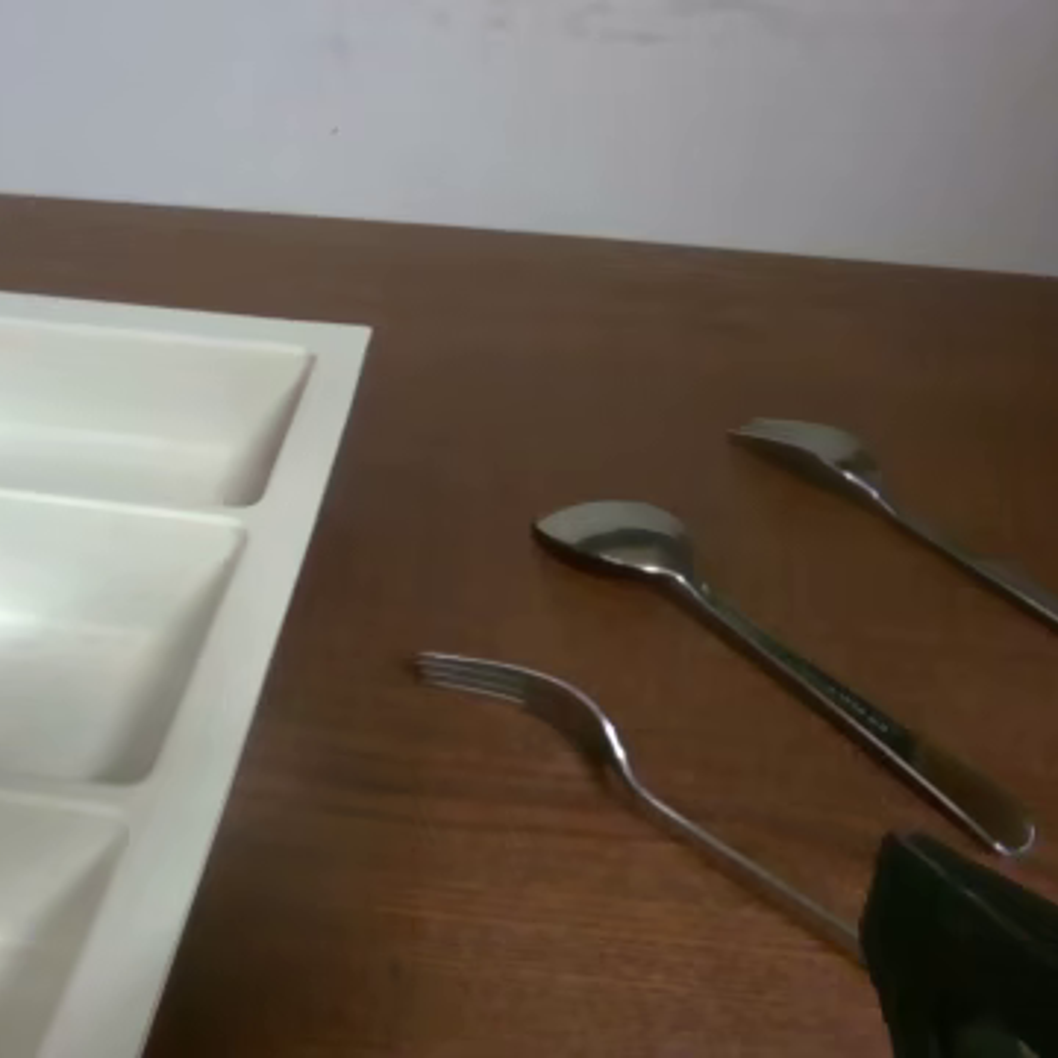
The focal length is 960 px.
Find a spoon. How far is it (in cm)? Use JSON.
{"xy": [618, 539], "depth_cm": 35.2}
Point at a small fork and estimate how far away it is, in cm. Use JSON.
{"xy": [518, 686], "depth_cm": 30.9}
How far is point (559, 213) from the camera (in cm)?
58.1
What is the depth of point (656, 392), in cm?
45.1
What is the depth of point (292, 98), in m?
0.552
